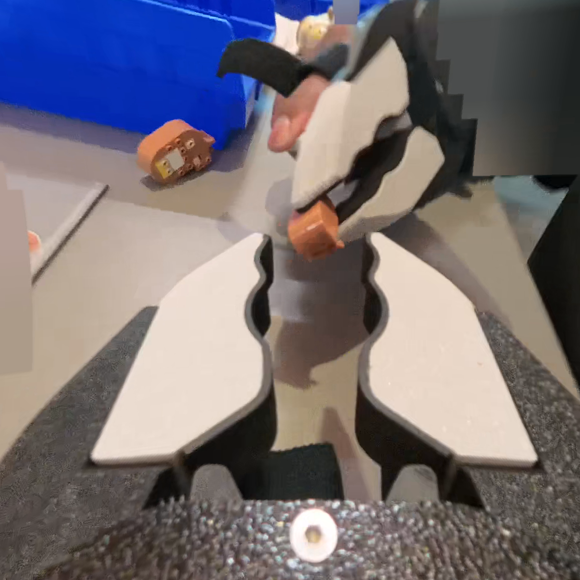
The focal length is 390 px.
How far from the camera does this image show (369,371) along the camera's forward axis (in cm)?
7.6

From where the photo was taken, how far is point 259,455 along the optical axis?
0.08 meters

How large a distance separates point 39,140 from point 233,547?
0.34m

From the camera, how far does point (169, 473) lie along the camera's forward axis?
2.54 inches

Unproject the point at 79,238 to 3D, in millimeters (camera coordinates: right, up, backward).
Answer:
(-124, 32, -244)

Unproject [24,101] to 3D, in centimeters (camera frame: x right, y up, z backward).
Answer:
(-20.8, 15.0, -31.9)

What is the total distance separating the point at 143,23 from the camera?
25.5 centimetres

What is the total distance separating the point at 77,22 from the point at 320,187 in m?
0.23

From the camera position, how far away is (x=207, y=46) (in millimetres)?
262

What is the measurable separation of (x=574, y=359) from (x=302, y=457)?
19.4 centimetres

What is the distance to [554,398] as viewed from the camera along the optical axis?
6.9 centimetres

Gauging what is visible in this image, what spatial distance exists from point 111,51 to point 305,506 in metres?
0.32

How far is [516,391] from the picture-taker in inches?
2.77

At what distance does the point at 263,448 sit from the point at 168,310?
0.04m

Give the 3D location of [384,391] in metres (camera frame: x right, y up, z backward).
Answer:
(0.018, -0.019, -0.072)

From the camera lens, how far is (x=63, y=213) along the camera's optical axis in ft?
0.83

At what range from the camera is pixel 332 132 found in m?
0.15
